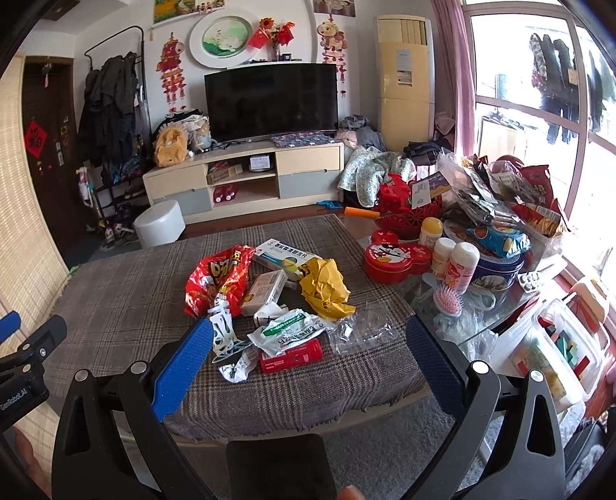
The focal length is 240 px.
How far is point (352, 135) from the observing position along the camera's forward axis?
1.74 metres

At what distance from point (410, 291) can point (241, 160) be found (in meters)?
1.62

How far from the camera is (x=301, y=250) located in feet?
1.79

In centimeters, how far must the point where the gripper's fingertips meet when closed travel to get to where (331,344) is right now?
26.1

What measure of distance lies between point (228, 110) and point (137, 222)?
3.655 ft

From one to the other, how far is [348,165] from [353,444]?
66.40 inches

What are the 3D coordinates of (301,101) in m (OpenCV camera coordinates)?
(-0.053, -1.245, 1.675)

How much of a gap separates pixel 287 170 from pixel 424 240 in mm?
1287

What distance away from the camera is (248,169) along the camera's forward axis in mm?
1730

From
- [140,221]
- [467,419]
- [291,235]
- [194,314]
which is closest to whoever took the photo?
[467,419]

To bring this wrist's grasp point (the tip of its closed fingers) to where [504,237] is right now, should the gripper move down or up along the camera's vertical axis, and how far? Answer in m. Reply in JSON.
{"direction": "up", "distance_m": 0.070}

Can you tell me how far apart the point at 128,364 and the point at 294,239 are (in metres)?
0.50

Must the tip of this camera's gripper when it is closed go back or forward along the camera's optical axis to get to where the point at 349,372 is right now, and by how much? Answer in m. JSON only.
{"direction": "forward", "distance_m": 0.188}

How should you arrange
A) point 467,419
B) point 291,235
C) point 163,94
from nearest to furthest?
point 467,419 < point 291,235 < point 163,94

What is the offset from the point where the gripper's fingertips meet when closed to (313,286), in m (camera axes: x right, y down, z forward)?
(0.010, 0.021, 0.268)

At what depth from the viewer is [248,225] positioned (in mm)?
1582

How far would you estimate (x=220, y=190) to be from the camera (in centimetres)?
171.6

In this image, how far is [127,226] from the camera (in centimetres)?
157.1

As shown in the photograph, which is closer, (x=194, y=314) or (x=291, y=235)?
(x=194, y=314)

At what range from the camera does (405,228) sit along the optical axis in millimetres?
539

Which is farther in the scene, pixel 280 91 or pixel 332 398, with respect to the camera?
pixel 280 91

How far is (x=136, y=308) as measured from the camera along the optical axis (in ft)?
1.40

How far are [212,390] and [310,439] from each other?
21.5cm

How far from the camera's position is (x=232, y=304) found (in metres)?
0.41

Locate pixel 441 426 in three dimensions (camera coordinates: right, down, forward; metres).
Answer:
(0.402, 0.523, 0.478)

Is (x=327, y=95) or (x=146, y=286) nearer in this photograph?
(x=146, y=286)

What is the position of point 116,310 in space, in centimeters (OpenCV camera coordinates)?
(-45.7, 13.9, 41.9)
